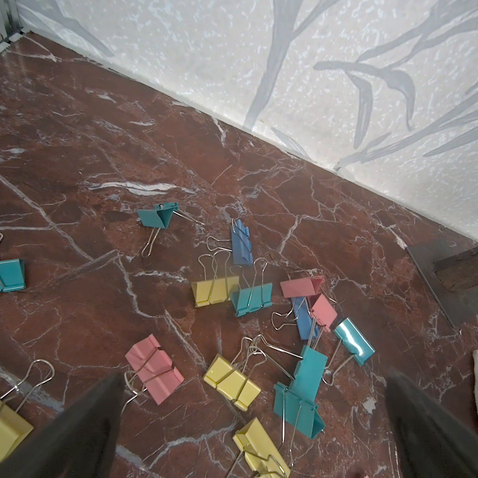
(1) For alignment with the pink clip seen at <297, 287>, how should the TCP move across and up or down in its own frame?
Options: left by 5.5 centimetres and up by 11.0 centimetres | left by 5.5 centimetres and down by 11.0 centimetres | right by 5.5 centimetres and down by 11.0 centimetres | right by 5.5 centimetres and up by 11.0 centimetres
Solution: right by 5.5 centimetres and down by 11.0 centimetres
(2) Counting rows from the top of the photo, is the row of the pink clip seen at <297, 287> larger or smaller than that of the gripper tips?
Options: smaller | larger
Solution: smaller
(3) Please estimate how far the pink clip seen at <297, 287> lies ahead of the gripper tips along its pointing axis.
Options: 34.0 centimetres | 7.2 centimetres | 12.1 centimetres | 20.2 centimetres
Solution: 20.2 centimetres
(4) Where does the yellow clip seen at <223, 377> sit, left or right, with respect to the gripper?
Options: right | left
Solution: left
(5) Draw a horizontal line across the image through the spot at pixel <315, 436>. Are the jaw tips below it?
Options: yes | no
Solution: no
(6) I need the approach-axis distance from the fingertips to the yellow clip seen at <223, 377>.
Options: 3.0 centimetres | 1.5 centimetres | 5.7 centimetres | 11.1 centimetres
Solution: 11.1 centimetres
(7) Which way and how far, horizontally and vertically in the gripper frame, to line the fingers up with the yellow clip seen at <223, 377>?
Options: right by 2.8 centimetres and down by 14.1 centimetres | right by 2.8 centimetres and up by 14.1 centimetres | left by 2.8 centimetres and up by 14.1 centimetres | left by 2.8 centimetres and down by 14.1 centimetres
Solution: left by 2.8 centimetres and down by 14.1 centimetres
